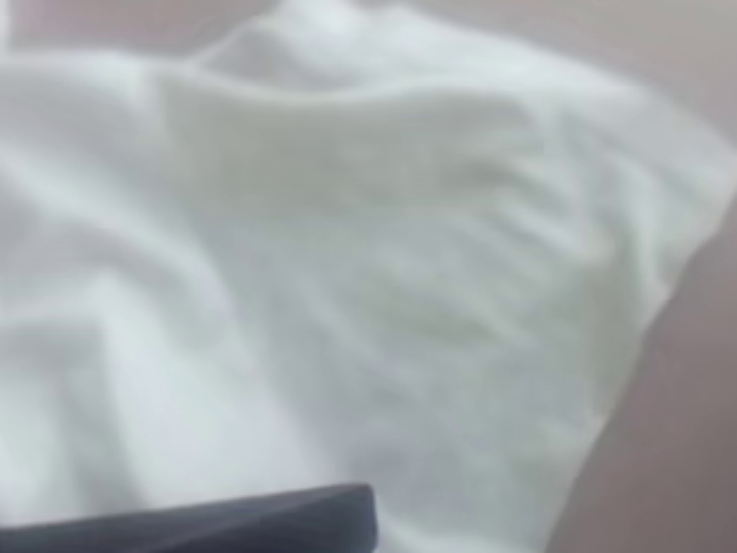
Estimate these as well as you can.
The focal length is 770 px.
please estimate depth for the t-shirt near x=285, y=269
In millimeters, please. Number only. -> 234
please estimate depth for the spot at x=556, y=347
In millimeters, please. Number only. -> 221
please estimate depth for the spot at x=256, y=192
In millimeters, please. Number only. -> 236
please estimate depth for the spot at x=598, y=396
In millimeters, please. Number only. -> 218
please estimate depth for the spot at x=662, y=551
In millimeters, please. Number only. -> 212
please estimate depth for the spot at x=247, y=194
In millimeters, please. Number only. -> 237
